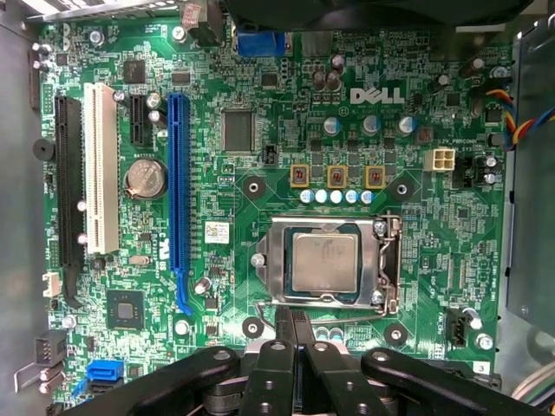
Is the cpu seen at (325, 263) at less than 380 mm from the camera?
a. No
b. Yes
b.

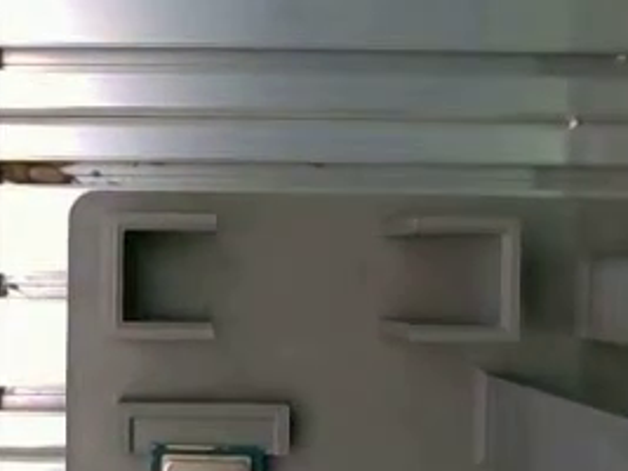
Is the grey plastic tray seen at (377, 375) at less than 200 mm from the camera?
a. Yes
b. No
b.

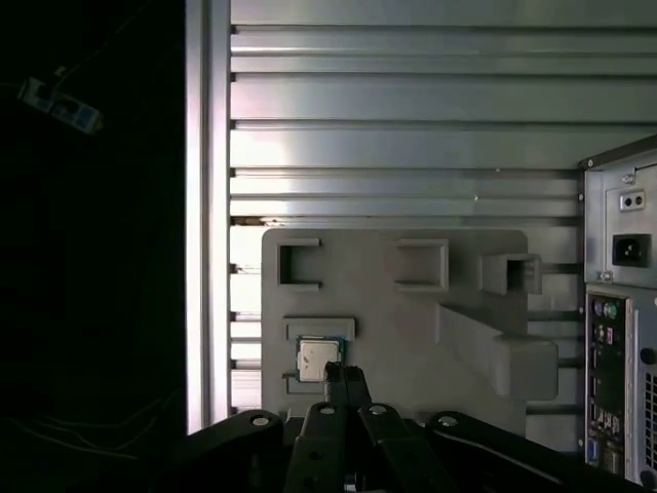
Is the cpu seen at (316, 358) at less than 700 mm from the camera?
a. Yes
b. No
a.

